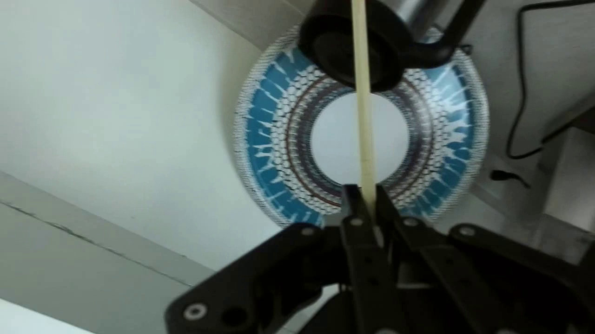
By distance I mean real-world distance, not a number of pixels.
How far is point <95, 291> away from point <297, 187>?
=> around 0.340 m
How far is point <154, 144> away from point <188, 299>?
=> around 0.538 m
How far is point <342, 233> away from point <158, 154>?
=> around 0.525 m
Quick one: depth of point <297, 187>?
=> around 0.610 m
